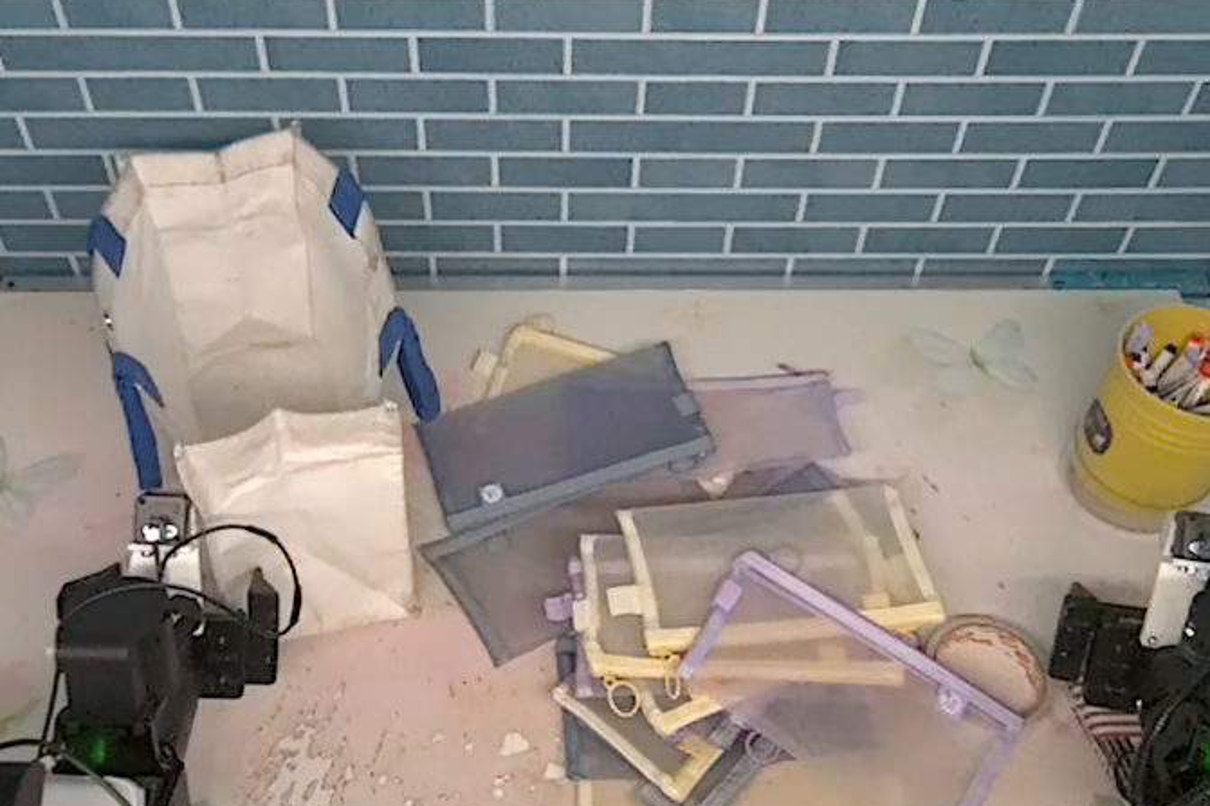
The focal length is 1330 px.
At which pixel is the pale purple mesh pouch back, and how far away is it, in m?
(799, 412), 1.126 m
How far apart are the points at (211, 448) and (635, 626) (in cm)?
32.2
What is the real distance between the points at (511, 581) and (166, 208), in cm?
39.1
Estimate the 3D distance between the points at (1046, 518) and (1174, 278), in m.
0.342
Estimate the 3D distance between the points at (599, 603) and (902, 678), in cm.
22.0
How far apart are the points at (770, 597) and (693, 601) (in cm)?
5.6
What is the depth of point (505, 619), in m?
1.006
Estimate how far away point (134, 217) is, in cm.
99.3
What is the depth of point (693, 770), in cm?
90.8
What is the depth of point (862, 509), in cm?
100.7
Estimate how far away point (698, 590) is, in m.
0.957
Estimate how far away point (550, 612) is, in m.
0.960
